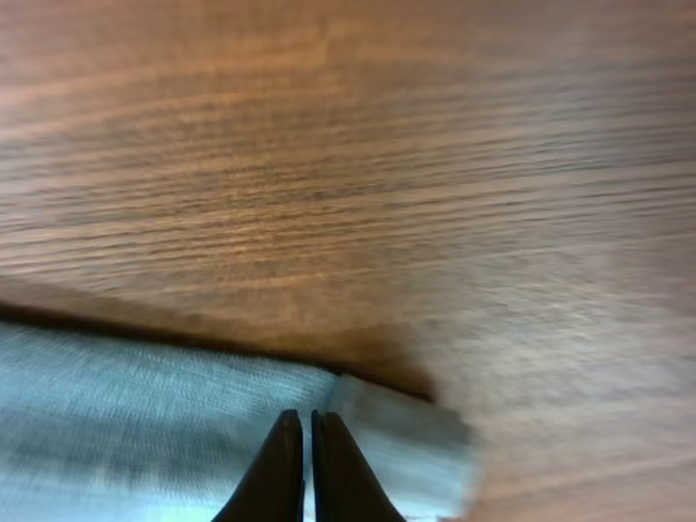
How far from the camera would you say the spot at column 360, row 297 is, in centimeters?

11.8

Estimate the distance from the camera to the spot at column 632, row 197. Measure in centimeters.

12.2

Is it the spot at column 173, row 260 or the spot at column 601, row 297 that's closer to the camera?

spot at column 173, row 260

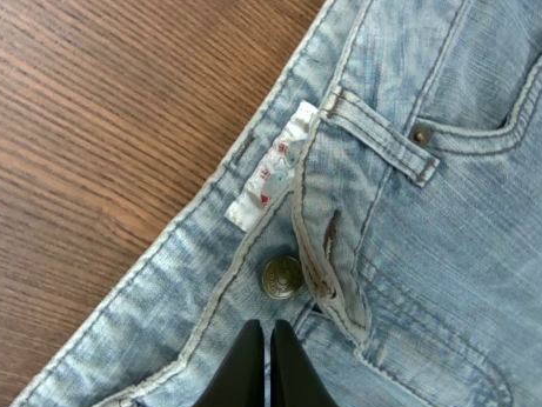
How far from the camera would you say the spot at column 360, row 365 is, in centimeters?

16.3

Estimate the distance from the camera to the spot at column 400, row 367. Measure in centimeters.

16.7

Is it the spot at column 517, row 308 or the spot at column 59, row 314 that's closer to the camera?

spot at column 59, row 314

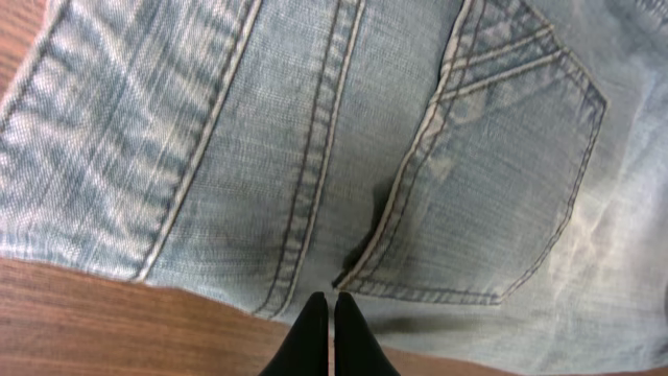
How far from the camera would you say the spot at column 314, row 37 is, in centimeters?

10.3

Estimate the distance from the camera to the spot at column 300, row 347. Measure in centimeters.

6.4

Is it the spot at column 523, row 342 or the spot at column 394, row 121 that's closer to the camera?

spot at column 394, row 121

